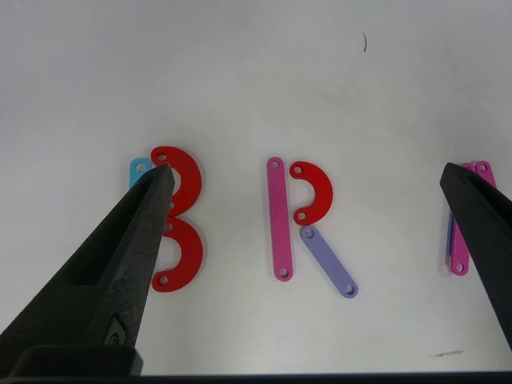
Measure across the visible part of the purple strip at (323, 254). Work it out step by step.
Real size ≈ 8.9 cm
Endpoints: (304, 227), (354, 297)
Size in pixels = √((354 - 304)² + (297 - 227)²) = 86 px
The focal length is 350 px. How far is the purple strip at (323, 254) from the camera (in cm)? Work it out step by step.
Distance from the camera = focal length × real size / size in pixels = 350 × 8.9 / 86 = 36.2 cm
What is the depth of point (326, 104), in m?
0.40
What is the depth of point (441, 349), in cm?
36.1
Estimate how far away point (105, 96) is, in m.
0.36
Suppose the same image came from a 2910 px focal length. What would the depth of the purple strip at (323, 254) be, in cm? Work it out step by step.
Distance from the camera = focal length × real size / size in pixels = 2910 × 8.9 / 86 = 301.2 cm
